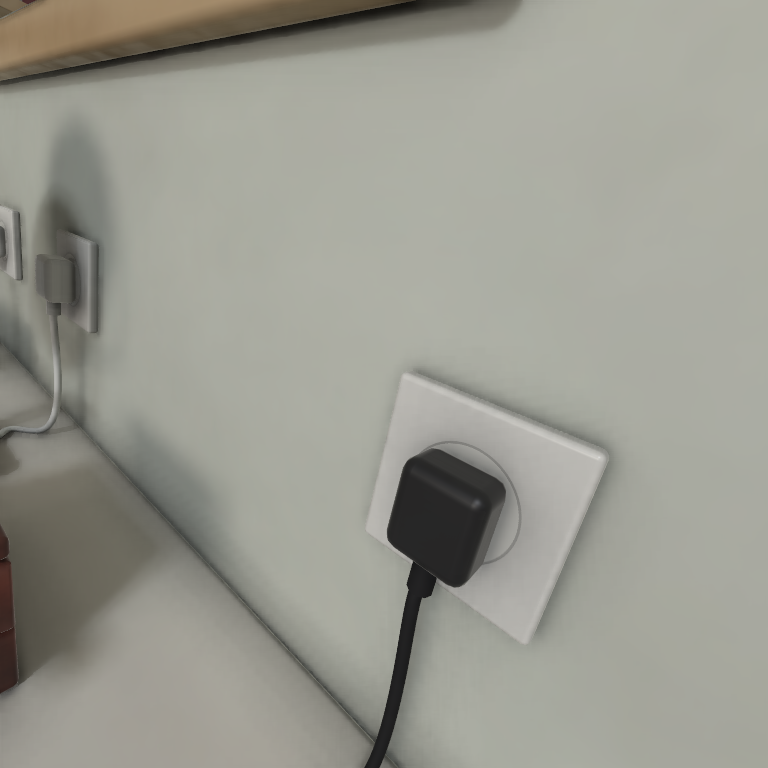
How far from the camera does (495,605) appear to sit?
159 mm

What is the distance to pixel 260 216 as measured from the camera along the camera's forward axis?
230mm

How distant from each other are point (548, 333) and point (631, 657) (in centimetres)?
11.6

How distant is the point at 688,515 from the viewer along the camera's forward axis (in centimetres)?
12.6

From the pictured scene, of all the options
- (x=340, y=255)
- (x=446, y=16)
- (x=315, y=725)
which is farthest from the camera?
(x=315, y=725)

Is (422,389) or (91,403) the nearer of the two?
(422,389)

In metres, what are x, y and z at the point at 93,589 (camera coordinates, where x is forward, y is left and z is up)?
(0.269, 0.192, -0.136)

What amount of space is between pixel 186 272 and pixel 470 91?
0.715ft

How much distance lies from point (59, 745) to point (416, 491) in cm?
21.4

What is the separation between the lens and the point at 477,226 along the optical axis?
15.6 centimetres

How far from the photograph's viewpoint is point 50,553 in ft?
0.943

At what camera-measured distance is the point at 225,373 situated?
0.269 metres

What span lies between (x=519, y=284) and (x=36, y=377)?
63.5 cm

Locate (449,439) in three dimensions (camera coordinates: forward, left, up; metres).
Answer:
(0.163, -0.026, -0.022)

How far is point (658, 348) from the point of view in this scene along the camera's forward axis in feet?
0.413

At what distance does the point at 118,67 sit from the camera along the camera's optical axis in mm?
309

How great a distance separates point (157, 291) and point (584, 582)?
0.329m

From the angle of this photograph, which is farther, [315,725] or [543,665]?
[315,725]

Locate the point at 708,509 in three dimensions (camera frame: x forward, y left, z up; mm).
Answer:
(123, -98, -38)

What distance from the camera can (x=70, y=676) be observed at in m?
0.218

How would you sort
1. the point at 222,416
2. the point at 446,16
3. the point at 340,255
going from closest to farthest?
the point at 446,16 → the point at 340,255 → the point at 222,416

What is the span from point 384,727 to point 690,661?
0.129m

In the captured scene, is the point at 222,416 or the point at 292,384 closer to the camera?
the point at 292,384
